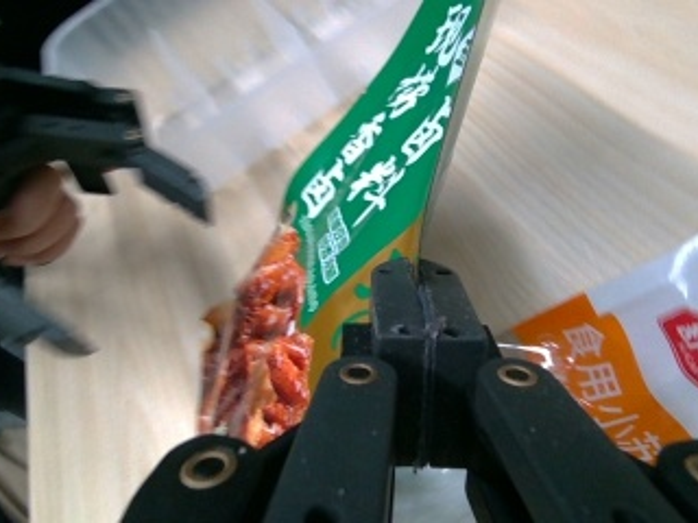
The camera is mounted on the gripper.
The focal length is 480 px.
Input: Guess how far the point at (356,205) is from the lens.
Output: 16.4 cm
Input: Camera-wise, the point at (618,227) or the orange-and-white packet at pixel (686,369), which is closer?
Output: The orange-and-white packet at pixel (686,369)
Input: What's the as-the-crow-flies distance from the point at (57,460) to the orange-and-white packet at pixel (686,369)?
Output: 30.2 cm
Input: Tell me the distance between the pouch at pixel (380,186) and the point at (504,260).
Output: 9.6 cm
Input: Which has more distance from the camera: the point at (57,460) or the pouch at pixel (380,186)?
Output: The point at (57,460)
